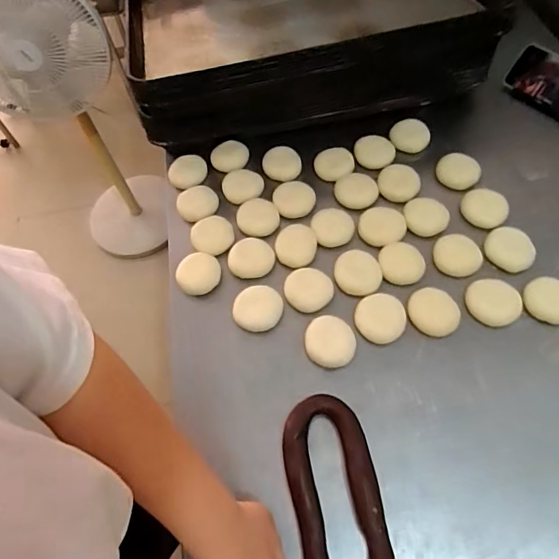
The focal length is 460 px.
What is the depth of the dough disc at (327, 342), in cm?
59.0
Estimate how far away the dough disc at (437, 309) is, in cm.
59.7
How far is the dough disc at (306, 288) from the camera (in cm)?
63.2
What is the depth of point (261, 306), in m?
0.618
